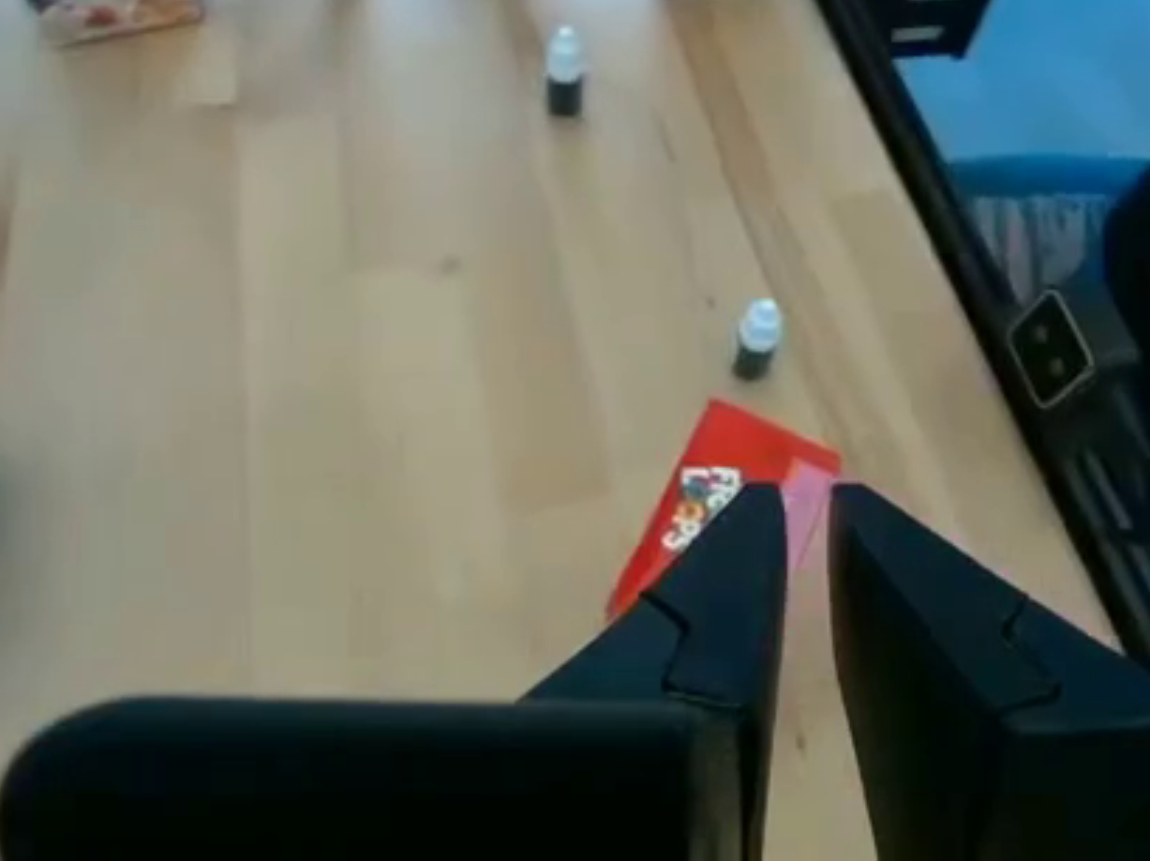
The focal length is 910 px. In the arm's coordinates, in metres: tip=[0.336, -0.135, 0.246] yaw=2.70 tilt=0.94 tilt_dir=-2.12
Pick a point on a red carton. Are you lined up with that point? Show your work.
Red carton: at (746, 451)
Where the gripper would land if lowered vertically: (634, 814)
Error right in the image ~ 0.018 m
Error up in the image ~ 0.078 m
Image right, in the arm's axes = (cos(yaw), sin(yaw)) = (cos(2.70), sin(2.70)) = (-0.904, 0.427)
Image up, in the arm's axes = (-sin(yaw), cos(yaw)) = (-0.427, -0.904)
Move = error right * image right + error up * image up = 0.018 * (-0.904, 0.427) + 0.078 * (-0.427, -0.904) = (-0.050, -0.063) m
New position = tip + move = (0.336, -0.135) + (-0.050, -0.063) = (0.286, -0.198) m
Length of the move = sqrt((-0.050)**2 + (-0.063)**2) = 0.080 m
Lined up (within 0.02 m)? 0.080 >= 0.02, so no
